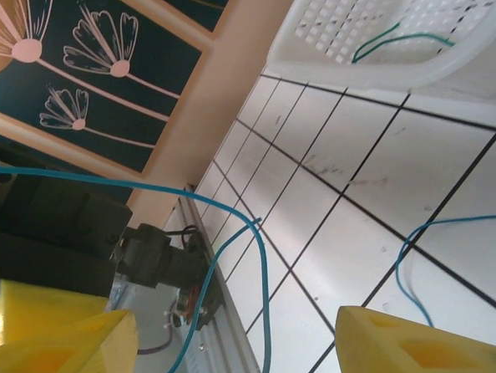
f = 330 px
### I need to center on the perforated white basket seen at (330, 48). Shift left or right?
Hmm, right.

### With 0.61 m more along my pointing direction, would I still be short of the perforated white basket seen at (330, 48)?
No.

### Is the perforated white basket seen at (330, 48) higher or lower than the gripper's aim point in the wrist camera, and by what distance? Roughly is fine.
The perforated white basket seen at (330, 48) is 0.06 m up.

